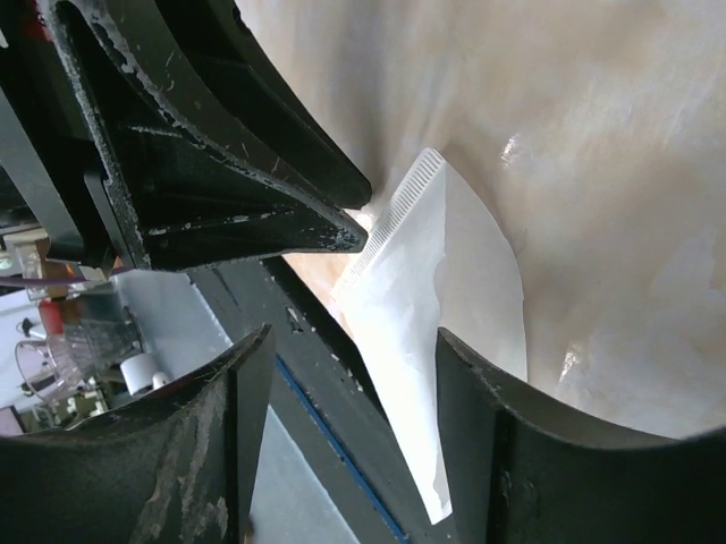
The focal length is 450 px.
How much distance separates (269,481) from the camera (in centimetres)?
41.1

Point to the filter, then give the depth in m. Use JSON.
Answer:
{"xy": [454, 295], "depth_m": 0.157}

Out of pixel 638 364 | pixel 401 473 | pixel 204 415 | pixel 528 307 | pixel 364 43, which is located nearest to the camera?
pixel 204 415

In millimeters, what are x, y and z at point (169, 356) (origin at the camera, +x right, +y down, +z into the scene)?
(-267, 112, 611)

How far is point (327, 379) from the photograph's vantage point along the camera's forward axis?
0.881ft

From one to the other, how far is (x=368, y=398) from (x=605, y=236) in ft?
0.51

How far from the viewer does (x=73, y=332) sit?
2.374 ft

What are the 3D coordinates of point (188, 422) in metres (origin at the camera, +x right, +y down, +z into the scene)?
(-0.029, 0.025, 0.074)

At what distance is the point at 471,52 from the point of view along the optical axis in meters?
0.13

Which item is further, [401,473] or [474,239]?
[401,473]

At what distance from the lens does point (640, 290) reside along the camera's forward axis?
114mm

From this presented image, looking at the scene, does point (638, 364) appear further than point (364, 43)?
No

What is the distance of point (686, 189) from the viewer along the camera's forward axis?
100mm

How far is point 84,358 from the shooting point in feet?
2.35

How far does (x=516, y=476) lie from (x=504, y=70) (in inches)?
4.23

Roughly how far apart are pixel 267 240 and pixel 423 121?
0.234 ft

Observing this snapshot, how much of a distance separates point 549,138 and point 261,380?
105mm

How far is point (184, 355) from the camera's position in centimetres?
53.4
